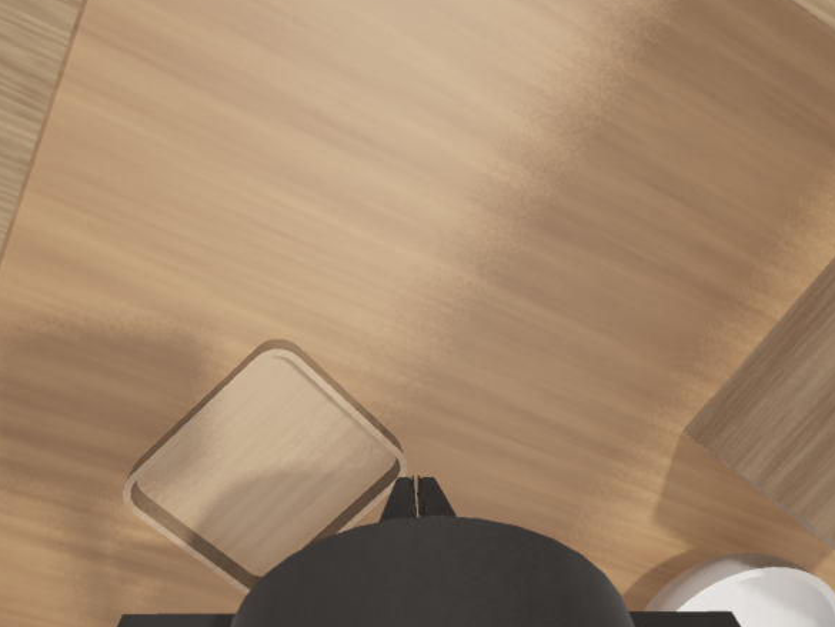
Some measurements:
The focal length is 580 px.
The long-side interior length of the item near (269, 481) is 7 centimeters.
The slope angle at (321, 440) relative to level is 0 deg.
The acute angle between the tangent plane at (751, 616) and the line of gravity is 68 deg.
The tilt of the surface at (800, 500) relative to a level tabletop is 90 deg.
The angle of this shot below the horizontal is 70 deg.
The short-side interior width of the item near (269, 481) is 6 centimeters.
